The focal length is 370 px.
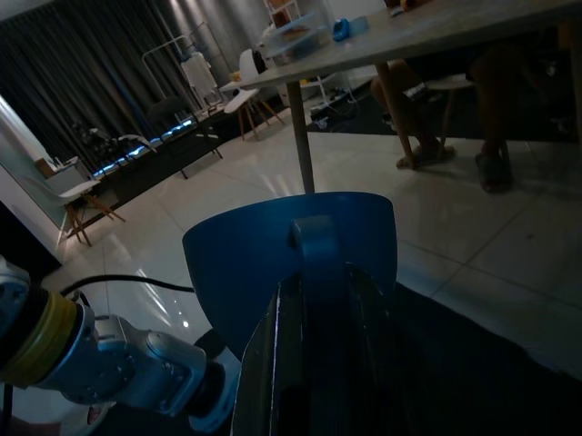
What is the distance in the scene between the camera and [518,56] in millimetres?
1050

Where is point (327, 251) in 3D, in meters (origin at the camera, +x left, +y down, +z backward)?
(-0.009, 0.009, -0.089)

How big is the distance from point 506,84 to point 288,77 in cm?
64.4

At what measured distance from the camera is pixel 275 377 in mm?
67

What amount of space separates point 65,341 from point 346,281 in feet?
0.869

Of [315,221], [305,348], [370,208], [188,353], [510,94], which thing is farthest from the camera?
[510,94]

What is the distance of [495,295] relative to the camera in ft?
3.046

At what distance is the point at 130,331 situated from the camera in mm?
317

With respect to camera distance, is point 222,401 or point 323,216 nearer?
point 323,216

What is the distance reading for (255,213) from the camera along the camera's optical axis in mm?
116

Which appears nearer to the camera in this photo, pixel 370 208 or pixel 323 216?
pixel 323 216

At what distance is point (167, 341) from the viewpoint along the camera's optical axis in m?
0.335

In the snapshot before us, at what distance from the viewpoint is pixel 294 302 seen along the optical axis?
0.274 ft

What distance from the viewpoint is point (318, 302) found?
0.087m

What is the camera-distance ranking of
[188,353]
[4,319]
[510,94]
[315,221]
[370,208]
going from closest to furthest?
[315,221], [370,208], [4,319], [188,353], [510,94]

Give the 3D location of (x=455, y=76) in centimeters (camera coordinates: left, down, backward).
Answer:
(-54.4, -45.2, -121.8)

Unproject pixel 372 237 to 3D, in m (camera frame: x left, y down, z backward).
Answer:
(-0.028, 0.009, -0.130)

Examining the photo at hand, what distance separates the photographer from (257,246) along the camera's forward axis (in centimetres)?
11.5

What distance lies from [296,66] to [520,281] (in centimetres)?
80.2

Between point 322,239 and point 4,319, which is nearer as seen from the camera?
point 322,239

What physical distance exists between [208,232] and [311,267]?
0.050 m

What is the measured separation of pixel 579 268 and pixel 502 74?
568 millimetres

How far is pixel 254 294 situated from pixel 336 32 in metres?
1.061
